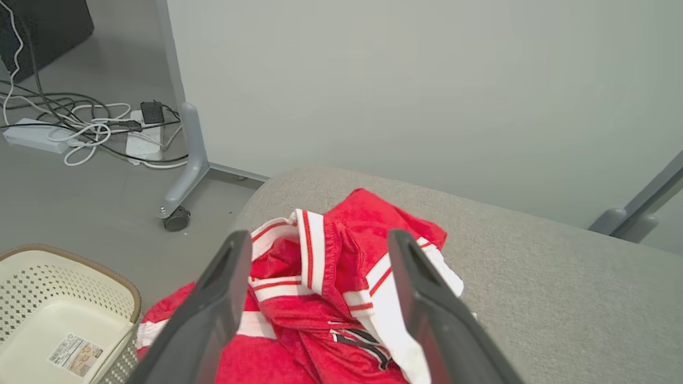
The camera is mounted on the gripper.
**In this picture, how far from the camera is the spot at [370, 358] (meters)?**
0.233

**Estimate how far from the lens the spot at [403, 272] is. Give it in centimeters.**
8.9

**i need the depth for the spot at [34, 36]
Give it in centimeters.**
116.0

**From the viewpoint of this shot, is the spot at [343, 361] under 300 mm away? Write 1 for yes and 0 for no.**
1

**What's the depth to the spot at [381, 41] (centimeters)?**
59.0

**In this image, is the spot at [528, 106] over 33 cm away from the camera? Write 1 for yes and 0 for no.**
1

